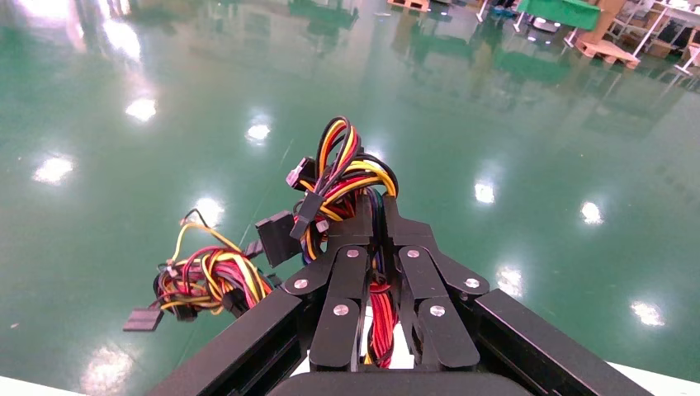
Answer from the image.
The surface at 556,85 vs the surface at 494,190: how much deeper into the scene is the first?
[A] 172 centimetres
[B] 64 centimetres
[C] 105 centimetres
[D] 39 centimetres
A
the depth at the surface at 469,141?
[A] 263 centimetres
[B] 159 centimetres
A
how much farther is the surface at 565,323 compared to the surface at 460,290
[A] 58 centimetres
[B] 94 centimetres
[C] 241 centimetres
[D] 150 centimetres
D
How far do you reckon the surface at 323,64 is from the surface at 556,85?
[A] 428 centimetres
[B] 265 centimetres
[C] 164 centimetres
[D] 101 centimetres
B
What's the depth of the surface at 323,64 in this frame?
[A] 313 centimetres
[B] 146 centimetres
A
